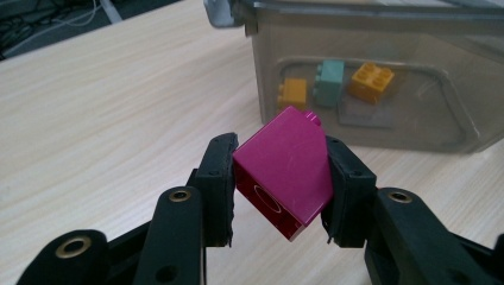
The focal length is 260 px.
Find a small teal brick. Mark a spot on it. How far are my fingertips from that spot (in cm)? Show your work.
Where the fingertips would meet: pixel (273, 159), depth ~ 11.4 cm
Small teal brick: pixel (329, 69), depth ~ 15.9 cm
Ahead = object depth - fingertip depth = 15.9 - 11.4 = 4.5 cm
Right of the fingertips ~ 3.8 cm
Down from the fingertips ~ -5.3 cm
Distance = sqrt(ahead**2 + right**2 + down**2) = sqrt(4.5**2 + 3.8**2 + (-5.3)**2) = 7.9 cm
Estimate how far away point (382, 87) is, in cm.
16.5
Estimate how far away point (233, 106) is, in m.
0.27
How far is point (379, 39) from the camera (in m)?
0.13
